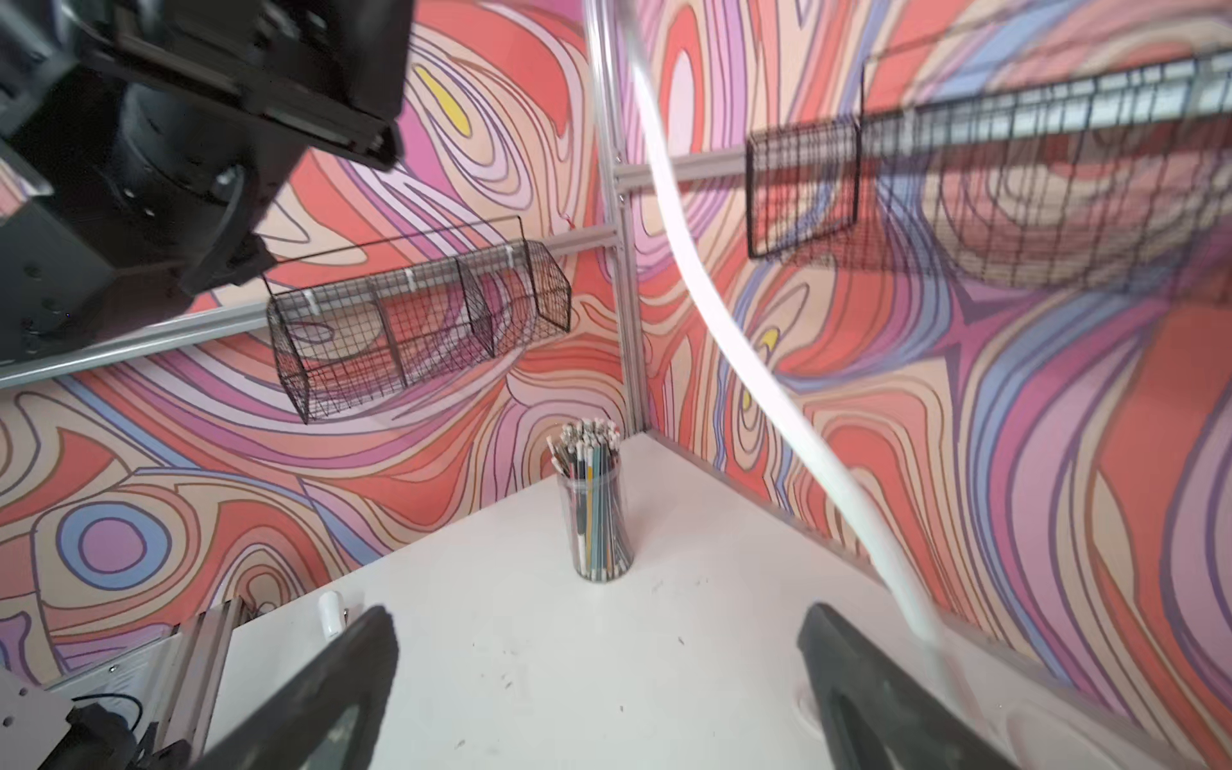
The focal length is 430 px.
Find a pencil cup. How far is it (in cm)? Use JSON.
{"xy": [592, 498], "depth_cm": 51.8}
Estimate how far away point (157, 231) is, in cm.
20.9
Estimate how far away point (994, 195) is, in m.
0.367
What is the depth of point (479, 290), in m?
0.675
